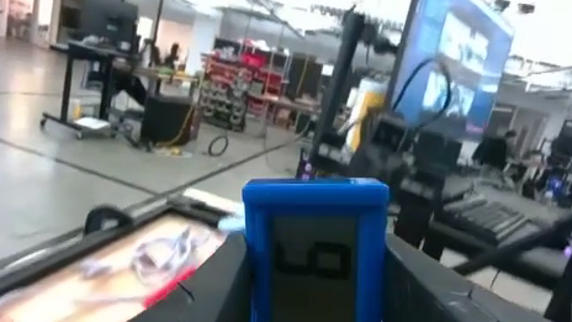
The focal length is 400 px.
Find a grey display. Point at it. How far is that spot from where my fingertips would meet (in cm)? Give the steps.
Where the fingertips would meet: pixel (315, 250), depth ≈ 11.0 cm
Grey display: pixel (314, 239), depth ≈ 9.2 cm
Ahead = object depth - fingertip depth = 9.2 - 11.0 = -1.8 cm
Right of the fingertips ≈ -0.2 cm
Down from the fingertips ≈ -0.5 cm
Straight-line distance = √(ahead² + right² + down²) = √((-1.8)² + (-0.2)² + (-0.5)²) = 1.9 cm
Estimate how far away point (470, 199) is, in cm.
117.2
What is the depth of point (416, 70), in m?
1.013
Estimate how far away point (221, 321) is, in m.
0.065
